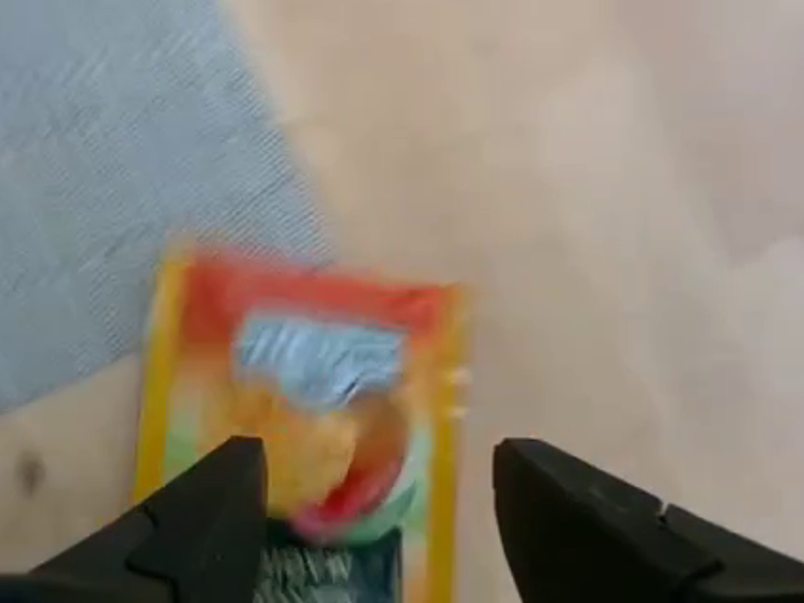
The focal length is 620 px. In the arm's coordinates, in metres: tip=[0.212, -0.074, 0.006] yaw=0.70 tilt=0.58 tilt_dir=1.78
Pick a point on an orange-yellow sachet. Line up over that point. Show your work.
Orange-yellow sachet: pixel (308, 447)
Going straight down, the gripper lands at: (355, 449)
Gap right in the image: about -0.009 m
Gap up in the image: about 0.001 m
Image right, in the arm's axes = (cos(yaw), sin(yaw)) = (cos(0.70), sin(0.70)) = (0.765, 0.644)
Image up, in the arm's axes = (-sin(yaw), cos(yaw)) = (-0.644, 0.765)
Move = gap right * image right + gap up * image up = -0.009 * (0.765, 0.644) + 0.001 * (-0.644, 0.765) = (-0.008, -0.005) m
New position = tip + move = (0.212, -0.074) + (-0.008, -0.005) = (0.204, -0.079) m
Distance to move = sqrt((-0.008)^2 + (-0.005)^2) = 0.009 m
Lined up already (within 0.02 m)? 0.009 < 0.02, so yes
